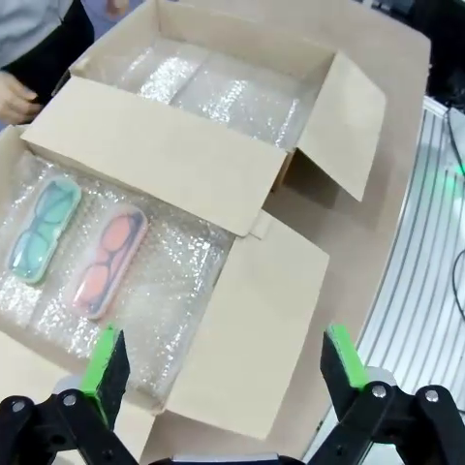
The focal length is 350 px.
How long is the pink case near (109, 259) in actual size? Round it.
Roughly 16 cm.
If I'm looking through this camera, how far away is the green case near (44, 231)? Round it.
Roughly 45 cm.
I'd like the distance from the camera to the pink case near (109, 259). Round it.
Roughly 47 cm.
